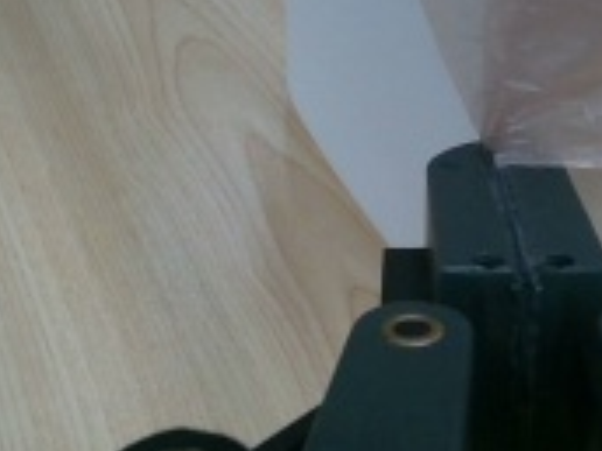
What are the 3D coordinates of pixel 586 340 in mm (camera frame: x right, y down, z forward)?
(28, 11, 72)

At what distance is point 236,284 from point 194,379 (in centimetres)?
2.6

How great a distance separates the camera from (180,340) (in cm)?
20.0

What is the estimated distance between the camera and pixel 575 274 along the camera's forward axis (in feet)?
0.24

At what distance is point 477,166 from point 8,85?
176 mm

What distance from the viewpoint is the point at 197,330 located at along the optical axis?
20.2 cm

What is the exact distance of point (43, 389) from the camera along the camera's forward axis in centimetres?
19.4

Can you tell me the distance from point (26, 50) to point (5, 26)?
0.01 meters

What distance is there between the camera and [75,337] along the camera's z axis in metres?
0.20

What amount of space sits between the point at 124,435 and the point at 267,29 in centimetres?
13.2

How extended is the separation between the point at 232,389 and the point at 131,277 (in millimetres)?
40

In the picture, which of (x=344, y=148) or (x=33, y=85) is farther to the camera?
(x=33, y=85)

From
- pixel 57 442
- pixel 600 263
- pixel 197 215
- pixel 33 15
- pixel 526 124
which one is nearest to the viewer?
pixel 600 263

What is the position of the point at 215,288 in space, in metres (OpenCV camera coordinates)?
(-0.022, 0.016, 0.207)

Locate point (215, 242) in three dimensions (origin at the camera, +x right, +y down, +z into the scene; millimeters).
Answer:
(-22, 4, 213)

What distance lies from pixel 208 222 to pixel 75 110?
54mm

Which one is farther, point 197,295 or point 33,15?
point 33,15

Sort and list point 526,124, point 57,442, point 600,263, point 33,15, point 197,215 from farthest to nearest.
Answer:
1. point 33,15
2. point 197,215
3. point 57,442
4. point 526,124
5. point 600,263

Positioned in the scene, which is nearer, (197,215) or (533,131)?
(533,131)

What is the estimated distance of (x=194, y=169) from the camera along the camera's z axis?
0.22 m

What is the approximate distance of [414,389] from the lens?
0.06m

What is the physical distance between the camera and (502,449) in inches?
3.22

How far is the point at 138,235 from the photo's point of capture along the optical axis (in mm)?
214
